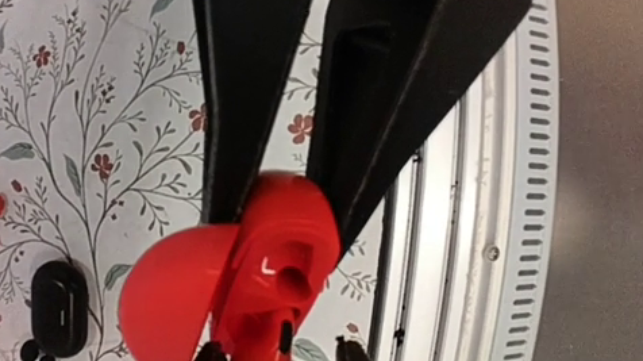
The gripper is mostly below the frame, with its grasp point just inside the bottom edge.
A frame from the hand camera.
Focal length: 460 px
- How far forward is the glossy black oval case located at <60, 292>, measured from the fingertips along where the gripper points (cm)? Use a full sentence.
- Depth-wise, along the approach, the glossy black oval case located at <60, 292> lies in front of the fingers by 12.3 cm.
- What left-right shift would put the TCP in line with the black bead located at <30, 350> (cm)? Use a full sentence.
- The lateral offset of the black bead located at <30, 350> from the gripper fingertips is 17.3 cm left.
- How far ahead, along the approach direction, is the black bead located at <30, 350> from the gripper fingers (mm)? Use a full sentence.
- For the fingertips to be even with the black bead located at <30, 350>, the arm must advance 105 mm.
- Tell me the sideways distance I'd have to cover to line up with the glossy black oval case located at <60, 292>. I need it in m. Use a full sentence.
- The left/right displacement of the glossy black oval case located at <60, 292> relative to the tool tip is 0.140 m left.
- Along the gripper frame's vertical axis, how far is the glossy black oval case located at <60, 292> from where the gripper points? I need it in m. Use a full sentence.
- For the arm to point straight at the glossy black oval case located at <60, 292>, its up/down shift in the gripper's own frame is 0.119 m down.
